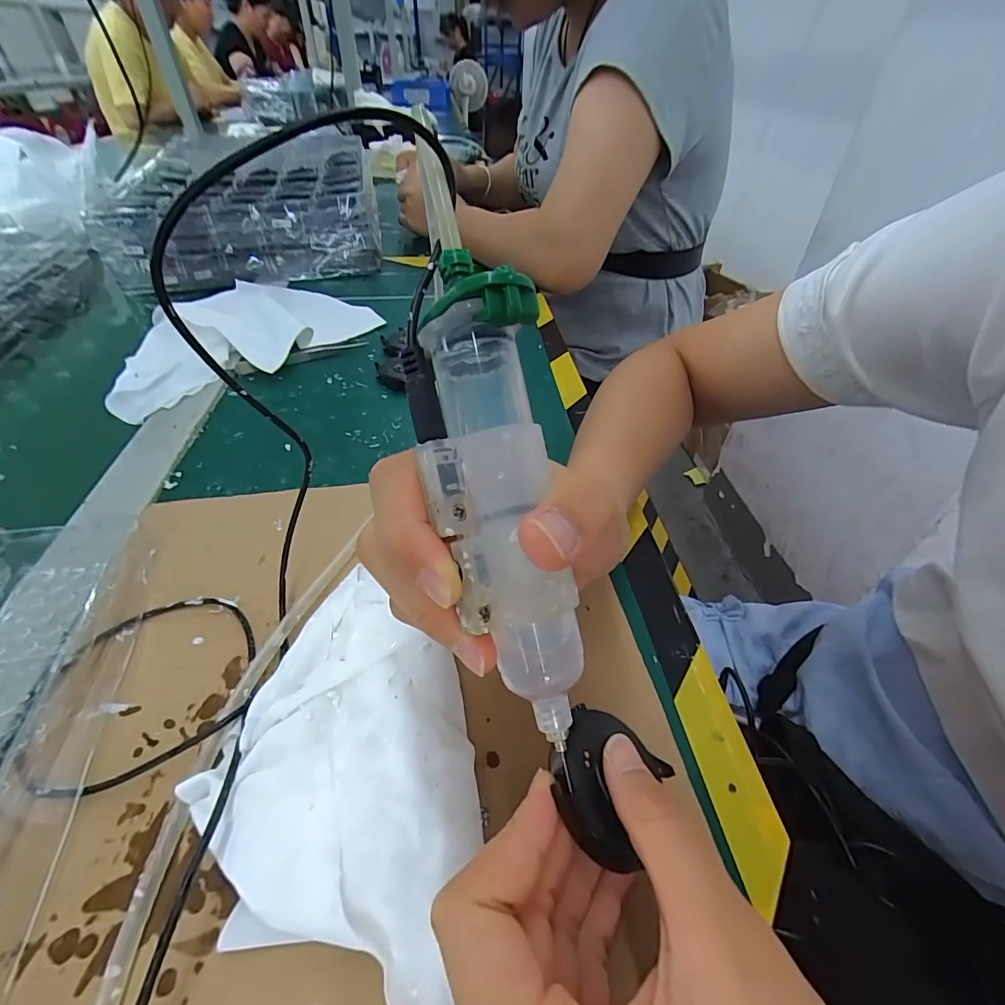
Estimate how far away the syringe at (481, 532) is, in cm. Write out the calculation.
Endpoints: (495, 267), (566, 791)
Physical size ≈ 15.1 cm
Apparent size = √((566 - 495)² + (791 - 267)²) = 529 px
Focal length ≈ 470 px
Distance from the camera = focal length · physical size / apparent size = 470 · 15.1 / 529 = 13.4 cm
